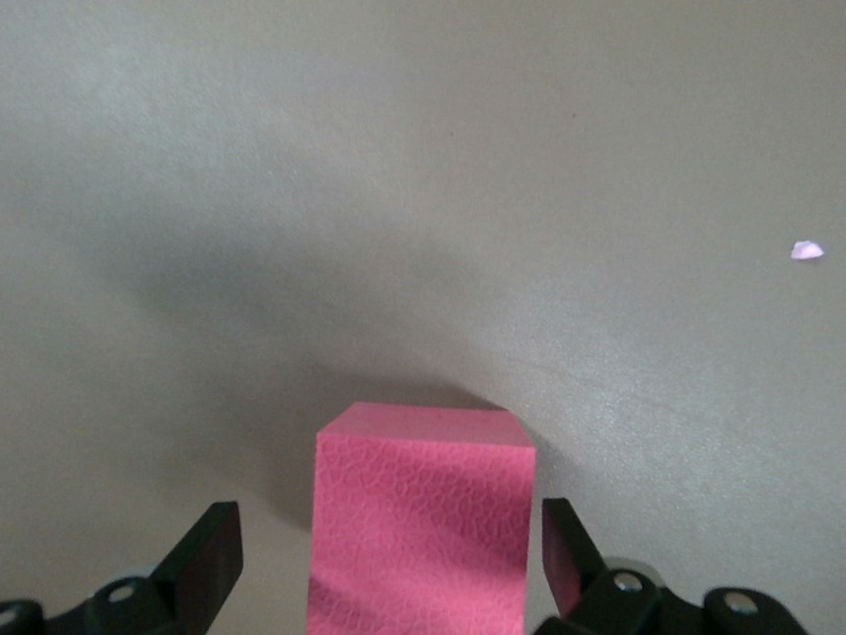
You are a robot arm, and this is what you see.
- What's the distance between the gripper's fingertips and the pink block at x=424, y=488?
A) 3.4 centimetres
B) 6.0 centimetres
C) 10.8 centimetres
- A
